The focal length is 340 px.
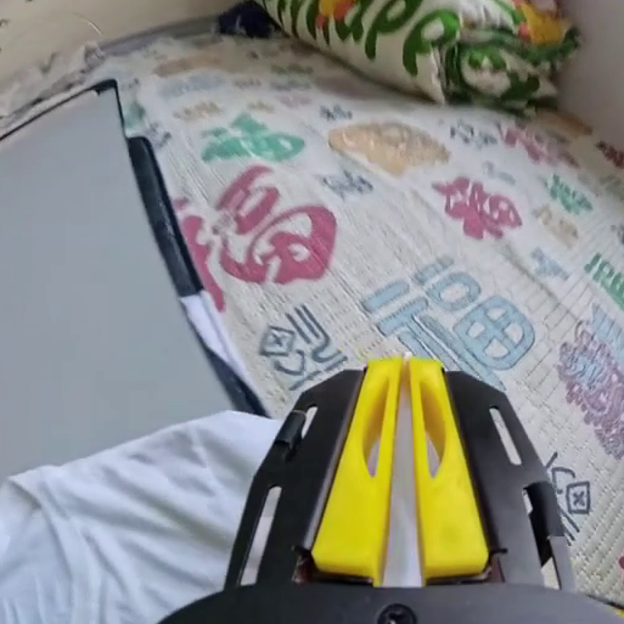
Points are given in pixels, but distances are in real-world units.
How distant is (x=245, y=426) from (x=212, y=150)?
737mm

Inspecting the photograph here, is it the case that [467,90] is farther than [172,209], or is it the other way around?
[467,90]

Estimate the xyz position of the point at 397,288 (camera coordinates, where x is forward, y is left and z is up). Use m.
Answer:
(0.627, -0.157, 0.045)

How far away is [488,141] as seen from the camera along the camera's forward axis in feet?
3.180

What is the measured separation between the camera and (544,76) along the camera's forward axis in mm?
1076

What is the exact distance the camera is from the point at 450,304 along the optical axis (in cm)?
60.9

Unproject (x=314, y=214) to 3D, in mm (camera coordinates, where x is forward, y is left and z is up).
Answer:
(732, 0, 208)

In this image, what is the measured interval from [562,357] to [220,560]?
68.4 cm

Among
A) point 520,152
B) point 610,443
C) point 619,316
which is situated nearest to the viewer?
point 610,443

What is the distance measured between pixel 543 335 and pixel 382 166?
58.1 centimetres

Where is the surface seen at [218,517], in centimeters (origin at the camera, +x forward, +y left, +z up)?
(40.7, 14.0, -26.5)

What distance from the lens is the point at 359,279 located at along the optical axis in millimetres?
638

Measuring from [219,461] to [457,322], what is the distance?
0.463 metres

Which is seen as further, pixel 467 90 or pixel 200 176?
pixel 467 90

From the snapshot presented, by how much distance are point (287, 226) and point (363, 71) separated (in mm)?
905

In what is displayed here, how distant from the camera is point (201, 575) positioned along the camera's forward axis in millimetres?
366

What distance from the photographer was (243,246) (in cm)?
68.2

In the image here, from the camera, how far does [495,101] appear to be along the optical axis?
3.671 feet

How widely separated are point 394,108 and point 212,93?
644 mm

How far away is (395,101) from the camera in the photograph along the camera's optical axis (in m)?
1.079

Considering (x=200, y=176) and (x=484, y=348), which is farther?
(x=200, y=176)

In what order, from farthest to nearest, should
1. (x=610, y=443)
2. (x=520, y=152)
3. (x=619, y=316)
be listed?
1. (x=520, y=152)
2. (x=619, y=316)
3. (x=610, y=443)

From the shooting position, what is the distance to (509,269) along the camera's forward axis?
66.1 cm
